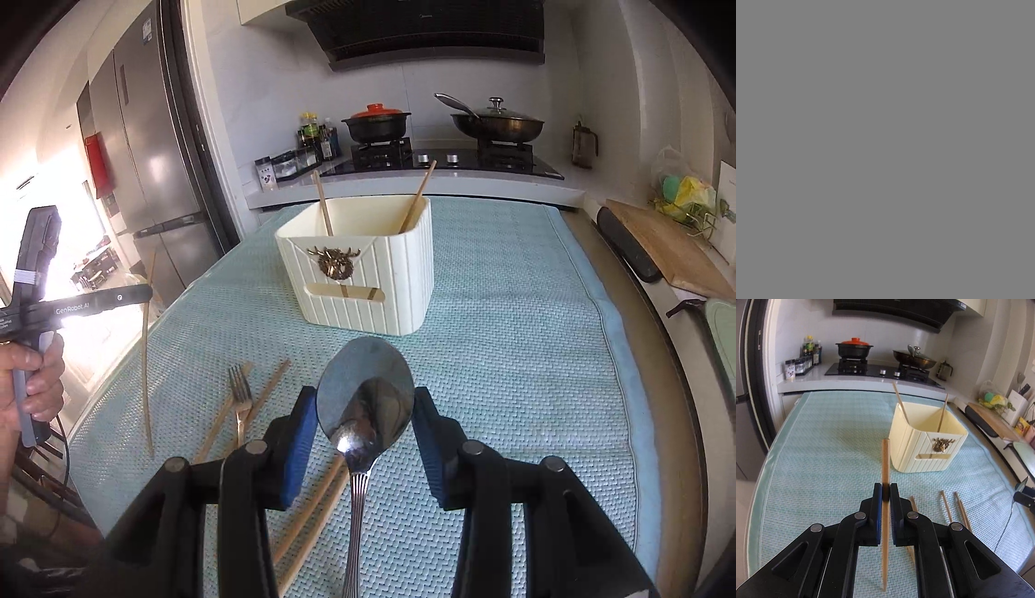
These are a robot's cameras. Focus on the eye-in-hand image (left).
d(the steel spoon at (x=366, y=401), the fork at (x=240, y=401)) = 230 mm
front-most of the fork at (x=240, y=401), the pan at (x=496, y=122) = The fork
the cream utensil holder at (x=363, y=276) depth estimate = 280 mm
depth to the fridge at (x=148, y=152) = 749 mm
